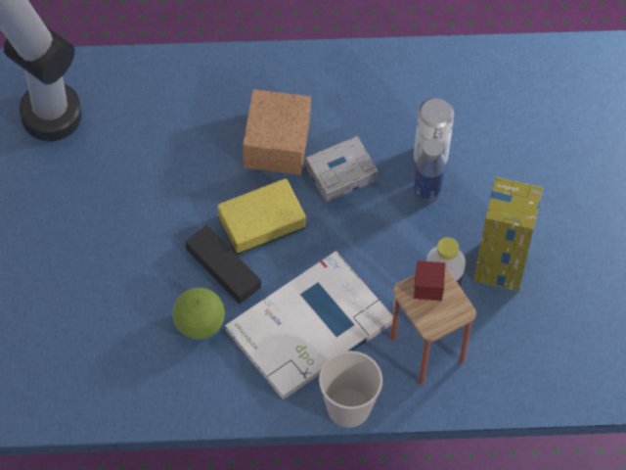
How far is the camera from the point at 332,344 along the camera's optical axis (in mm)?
2952

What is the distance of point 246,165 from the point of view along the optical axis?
3104mm

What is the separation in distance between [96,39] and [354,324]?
1.250 metres

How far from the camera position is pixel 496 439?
359.5cm

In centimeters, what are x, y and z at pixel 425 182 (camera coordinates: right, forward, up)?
(17.0, 303.1, 7.9)

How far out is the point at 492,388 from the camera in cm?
293.8

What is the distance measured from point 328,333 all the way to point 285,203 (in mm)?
218

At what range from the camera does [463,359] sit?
2.944 m

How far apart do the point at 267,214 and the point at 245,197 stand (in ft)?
0.150

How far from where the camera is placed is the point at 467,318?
9.233ft

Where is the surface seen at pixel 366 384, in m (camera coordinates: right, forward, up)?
(0.077, 2.901, -0.215)

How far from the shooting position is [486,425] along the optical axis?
291.0 centimetres

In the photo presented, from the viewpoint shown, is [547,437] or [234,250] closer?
[234,250]

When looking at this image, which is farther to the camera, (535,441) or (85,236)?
(535,441)

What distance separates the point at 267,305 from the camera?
2980mm

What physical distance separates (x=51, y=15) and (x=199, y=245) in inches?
45.59
